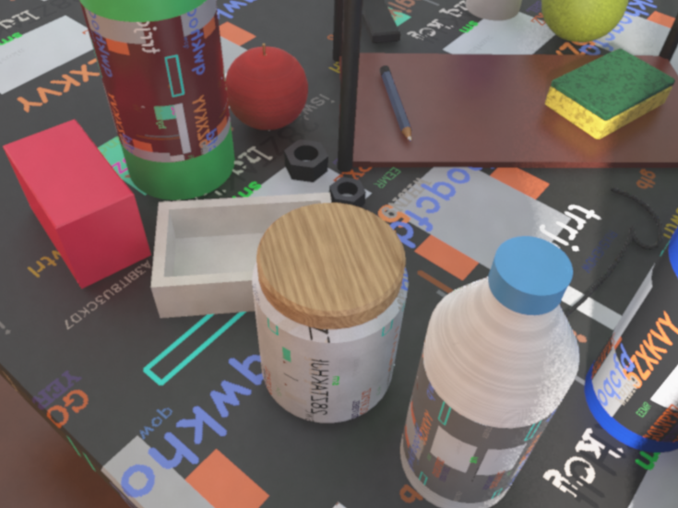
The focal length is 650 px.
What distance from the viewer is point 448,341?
0.28 meters

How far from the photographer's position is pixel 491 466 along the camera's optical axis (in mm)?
319

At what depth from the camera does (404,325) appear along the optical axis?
449 mm

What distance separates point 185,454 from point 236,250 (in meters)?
0.16

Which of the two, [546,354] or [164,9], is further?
[164,9]

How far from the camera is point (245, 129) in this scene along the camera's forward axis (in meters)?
0.58

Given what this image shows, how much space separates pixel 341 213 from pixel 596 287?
0.22 m

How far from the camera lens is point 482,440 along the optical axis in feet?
0.98

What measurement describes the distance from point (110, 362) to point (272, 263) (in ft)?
0.52

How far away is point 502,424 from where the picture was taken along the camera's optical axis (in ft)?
0.94

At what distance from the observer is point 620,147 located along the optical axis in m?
0.57

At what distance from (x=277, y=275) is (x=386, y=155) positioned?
0.834 ft

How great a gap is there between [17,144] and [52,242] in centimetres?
7.5

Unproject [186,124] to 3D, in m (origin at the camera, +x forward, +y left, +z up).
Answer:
(0.469, 0.110, 0.093)

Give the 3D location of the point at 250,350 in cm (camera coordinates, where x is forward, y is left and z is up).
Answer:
(43.2, 5.8, -6.4)

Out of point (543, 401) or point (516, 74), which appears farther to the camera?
point (516, 74)

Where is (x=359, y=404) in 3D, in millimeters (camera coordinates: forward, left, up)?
(386, -12, -88)

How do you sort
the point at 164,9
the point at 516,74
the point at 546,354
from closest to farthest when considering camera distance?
the point at 546,354 → the point at 164,9 → the point at 516,74

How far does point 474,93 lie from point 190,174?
0.28 m

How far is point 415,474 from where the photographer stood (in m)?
0.36

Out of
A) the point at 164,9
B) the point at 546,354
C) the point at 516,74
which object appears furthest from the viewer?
the point at 516,74

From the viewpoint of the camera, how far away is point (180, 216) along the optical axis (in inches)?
18.59
